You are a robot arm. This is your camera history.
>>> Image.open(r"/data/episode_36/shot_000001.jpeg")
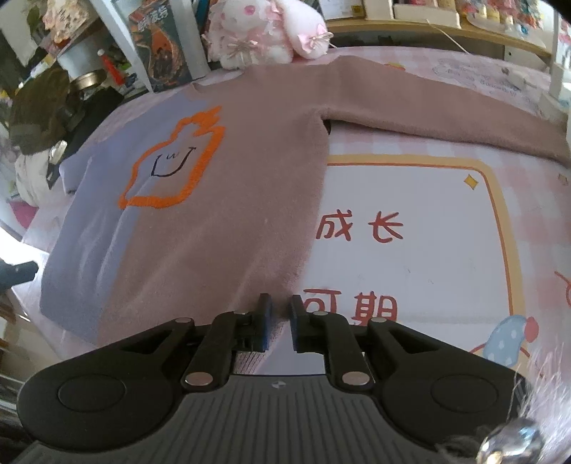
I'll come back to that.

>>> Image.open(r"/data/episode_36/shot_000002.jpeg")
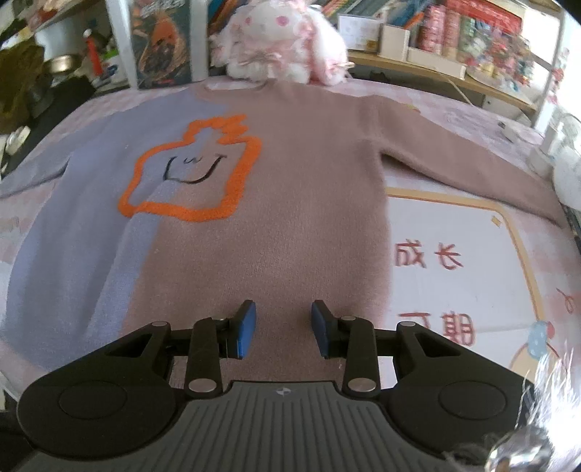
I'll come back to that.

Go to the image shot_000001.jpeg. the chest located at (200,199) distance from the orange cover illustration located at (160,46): 17.6 inches.
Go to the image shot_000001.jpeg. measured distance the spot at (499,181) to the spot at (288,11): 14.5 inches.
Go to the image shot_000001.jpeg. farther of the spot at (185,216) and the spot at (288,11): The spot at (288,11).
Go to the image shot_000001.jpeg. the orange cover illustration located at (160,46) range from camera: 16.6 inches.
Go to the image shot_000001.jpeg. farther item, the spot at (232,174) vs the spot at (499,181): The spot at (232,174).
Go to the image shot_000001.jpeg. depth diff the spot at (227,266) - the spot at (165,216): -2.5 inches.
